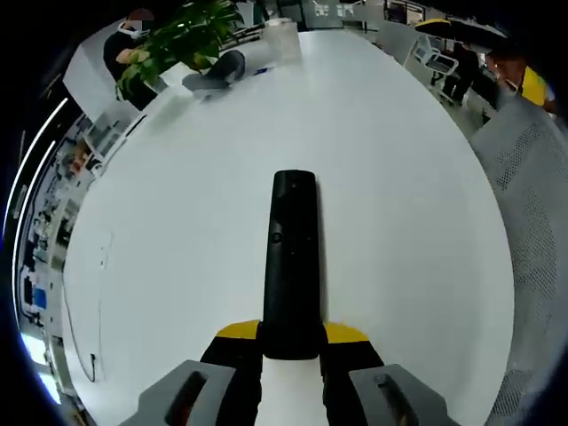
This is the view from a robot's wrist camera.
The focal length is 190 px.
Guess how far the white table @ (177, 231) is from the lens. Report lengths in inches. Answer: 7.3
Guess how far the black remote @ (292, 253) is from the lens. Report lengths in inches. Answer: 4.9
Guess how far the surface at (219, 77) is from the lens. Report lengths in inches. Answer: 13.1
